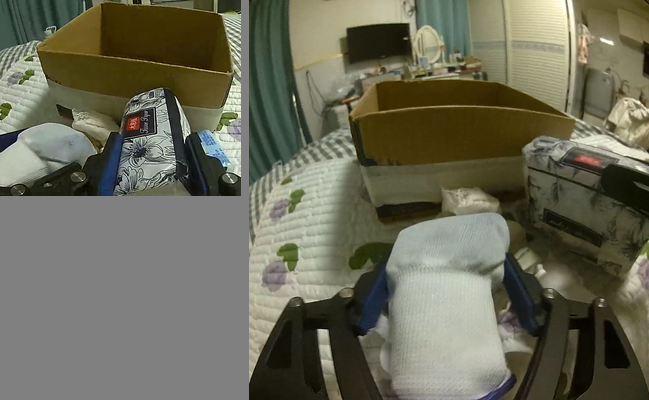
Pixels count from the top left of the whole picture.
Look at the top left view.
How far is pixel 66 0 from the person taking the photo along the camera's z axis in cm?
187.0

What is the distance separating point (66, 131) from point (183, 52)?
0.244m

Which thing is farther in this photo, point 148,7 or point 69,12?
point 69,12

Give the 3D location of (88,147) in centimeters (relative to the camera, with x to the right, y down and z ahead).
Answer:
(-3.0, 4.5, 18.2)

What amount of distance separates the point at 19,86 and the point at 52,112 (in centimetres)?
11.6

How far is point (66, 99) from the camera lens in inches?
9.83

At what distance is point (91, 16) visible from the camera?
0.315 metres

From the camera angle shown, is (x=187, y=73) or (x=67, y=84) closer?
(x=187, y=73)

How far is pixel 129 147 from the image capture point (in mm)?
112

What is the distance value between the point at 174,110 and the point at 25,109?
25.8 centimetres

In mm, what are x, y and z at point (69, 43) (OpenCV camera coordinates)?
(-73, -75, 276)

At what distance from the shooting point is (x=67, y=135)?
7.20 inches

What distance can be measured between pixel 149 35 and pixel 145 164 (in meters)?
0.287

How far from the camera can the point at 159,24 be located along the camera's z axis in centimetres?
32.5

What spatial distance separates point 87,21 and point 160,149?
0.263 meters

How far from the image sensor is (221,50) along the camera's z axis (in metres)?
0.237

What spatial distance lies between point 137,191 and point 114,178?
12 millimetres

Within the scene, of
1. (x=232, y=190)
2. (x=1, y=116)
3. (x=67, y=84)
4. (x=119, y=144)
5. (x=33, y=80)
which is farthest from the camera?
(x=33, y=80)

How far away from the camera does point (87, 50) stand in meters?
0.325

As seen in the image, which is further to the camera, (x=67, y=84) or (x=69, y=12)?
(x=69, y=12)

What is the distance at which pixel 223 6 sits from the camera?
1.785 m

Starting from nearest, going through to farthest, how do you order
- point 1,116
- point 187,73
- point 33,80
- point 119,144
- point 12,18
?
1. point 119,144
2. point 187,73
3. point 1,116
4. point 33,80
5. point 12,18

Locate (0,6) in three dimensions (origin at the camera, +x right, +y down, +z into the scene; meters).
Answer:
(-1.201, -0.838, 1.615)
